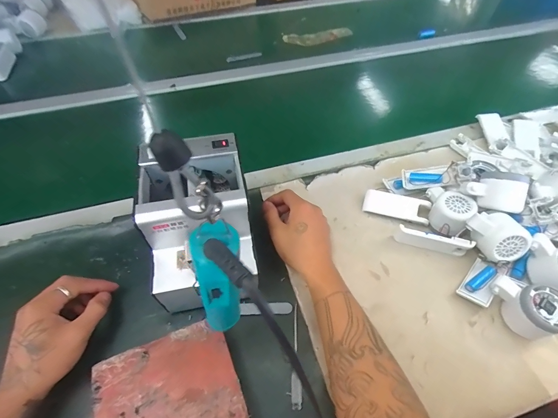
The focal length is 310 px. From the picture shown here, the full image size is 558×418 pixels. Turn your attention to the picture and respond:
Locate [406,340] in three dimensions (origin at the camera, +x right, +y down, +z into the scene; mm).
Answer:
(164, 169, 397)

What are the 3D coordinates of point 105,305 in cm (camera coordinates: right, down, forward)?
(-21.9, 12.2, 38.9)

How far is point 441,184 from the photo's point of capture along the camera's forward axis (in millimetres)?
501

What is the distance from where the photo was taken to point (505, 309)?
0.41m

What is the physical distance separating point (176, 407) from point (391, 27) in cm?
134.1

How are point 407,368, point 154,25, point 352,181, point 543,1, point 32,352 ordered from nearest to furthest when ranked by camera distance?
point 32,352, point 407,368, point 352,181, point 154,25, point 543,1

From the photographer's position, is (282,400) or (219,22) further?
(219,22)

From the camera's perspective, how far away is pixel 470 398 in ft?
1.17

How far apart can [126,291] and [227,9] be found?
92.7 centimetres

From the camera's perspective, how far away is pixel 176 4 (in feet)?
2.85

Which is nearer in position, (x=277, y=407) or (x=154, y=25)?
(x=277, y=407)

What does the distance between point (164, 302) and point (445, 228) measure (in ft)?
1.32

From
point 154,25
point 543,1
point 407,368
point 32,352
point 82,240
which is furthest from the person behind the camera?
point 543,1

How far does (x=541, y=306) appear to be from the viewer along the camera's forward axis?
0.38 m

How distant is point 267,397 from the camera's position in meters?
0.36

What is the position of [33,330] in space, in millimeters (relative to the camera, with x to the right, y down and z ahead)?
(-262, 130, 330)

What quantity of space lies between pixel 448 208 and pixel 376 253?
0.411 ft

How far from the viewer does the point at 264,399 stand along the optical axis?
360 millimetres

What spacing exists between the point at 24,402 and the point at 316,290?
32.7cm

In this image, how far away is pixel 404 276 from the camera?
44.9 centimetres

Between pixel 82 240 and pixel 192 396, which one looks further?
pixel 82 240

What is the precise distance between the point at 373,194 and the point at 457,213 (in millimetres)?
125

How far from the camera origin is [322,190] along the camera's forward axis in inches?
21.18
